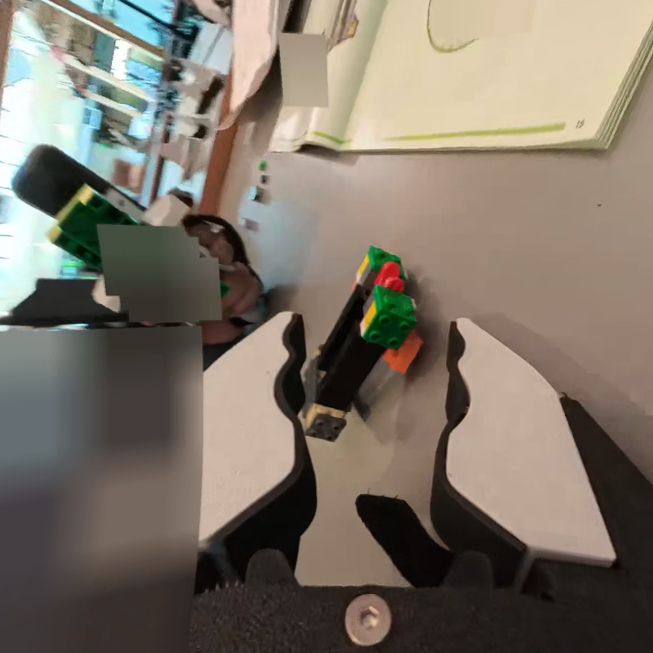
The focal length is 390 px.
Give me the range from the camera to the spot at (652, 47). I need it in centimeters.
10.5 centimeters

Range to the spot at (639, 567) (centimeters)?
5.1 centimeters

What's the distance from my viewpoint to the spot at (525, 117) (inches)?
5.5 inches

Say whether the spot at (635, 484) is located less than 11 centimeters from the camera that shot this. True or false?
true

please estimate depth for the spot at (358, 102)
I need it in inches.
10.6 inches

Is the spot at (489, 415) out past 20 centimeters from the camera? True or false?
false

